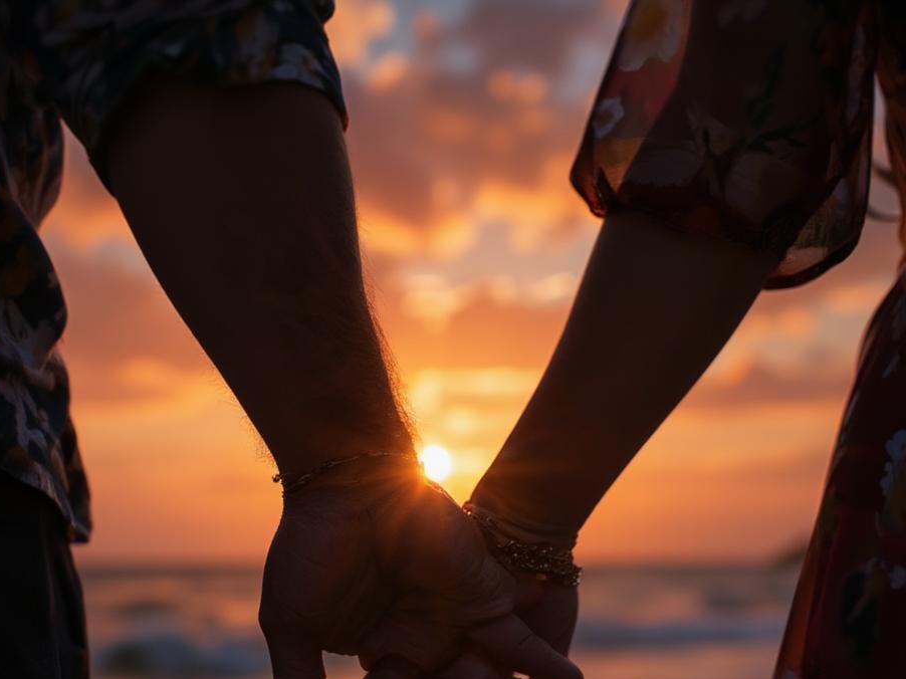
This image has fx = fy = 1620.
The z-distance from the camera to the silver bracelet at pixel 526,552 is 81 centimetres.
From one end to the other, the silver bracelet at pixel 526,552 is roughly 7 centimetres.
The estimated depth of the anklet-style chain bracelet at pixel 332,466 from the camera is 73 centimetres.
